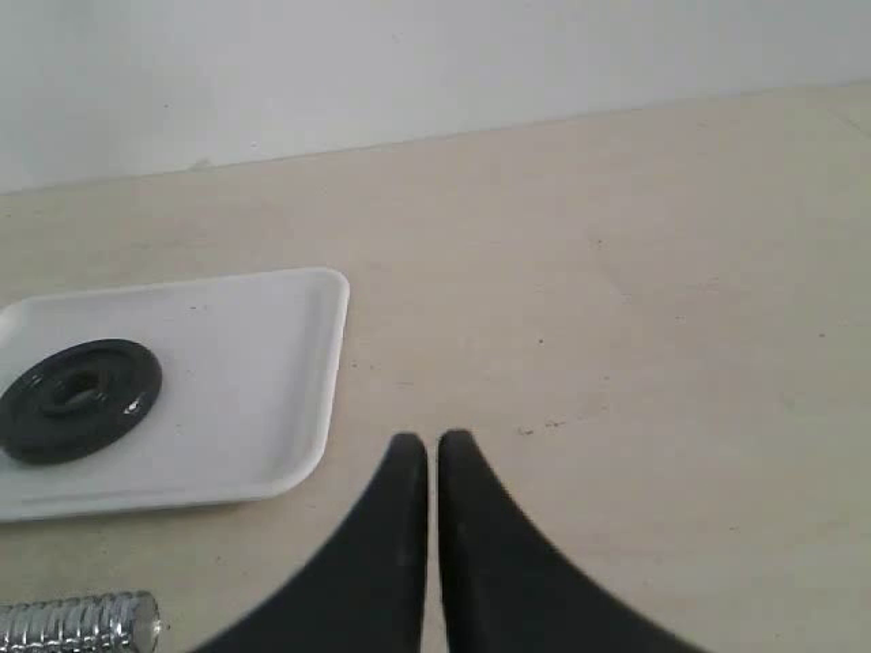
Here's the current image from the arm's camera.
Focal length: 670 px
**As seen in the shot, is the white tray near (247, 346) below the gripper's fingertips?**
no

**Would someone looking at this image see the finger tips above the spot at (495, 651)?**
yes

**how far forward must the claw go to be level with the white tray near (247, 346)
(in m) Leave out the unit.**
0.290

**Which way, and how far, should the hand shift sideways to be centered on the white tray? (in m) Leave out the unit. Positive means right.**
-0.116

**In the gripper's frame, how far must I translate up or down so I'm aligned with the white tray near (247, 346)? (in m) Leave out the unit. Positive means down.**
0.104

